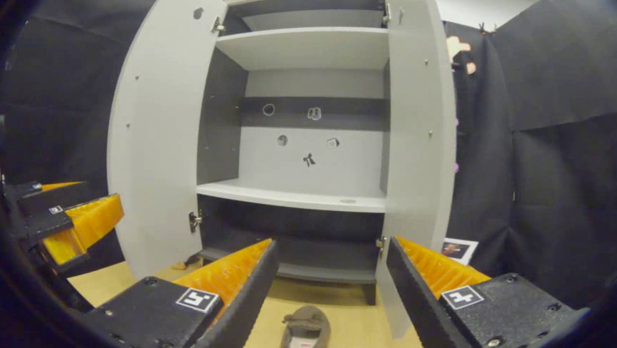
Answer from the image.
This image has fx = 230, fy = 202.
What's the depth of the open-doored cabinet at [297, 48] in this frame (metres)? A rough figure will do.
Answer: I'd say 0.54 m.
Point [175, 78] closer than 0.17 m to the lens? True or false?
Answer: false
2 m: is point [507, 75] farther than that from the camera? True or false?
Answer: false
